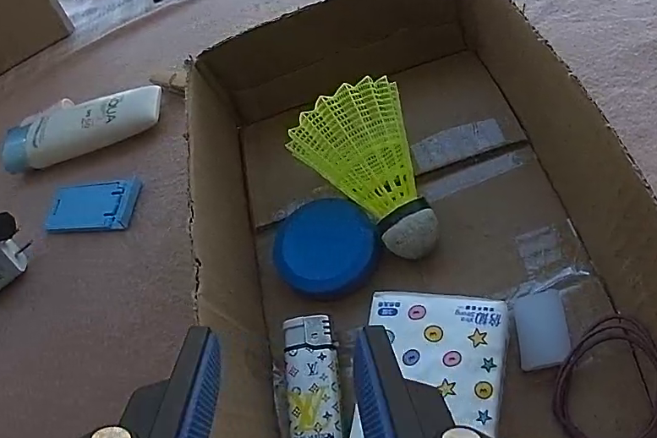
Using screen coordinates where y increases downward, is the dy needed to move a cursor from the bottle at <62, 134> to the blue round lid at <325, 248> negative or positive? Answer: positive
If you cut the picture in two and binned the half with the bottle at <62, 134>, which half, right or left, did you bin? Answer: left
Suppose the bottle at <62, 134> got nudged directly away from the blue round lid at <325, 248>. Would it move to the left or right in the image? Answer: left
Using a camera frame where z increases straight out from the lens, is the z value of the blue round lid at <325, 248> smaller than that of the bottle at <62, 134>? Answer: yes
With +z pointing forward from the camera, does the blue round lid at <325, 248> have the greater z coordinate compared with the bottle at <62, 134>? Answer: no
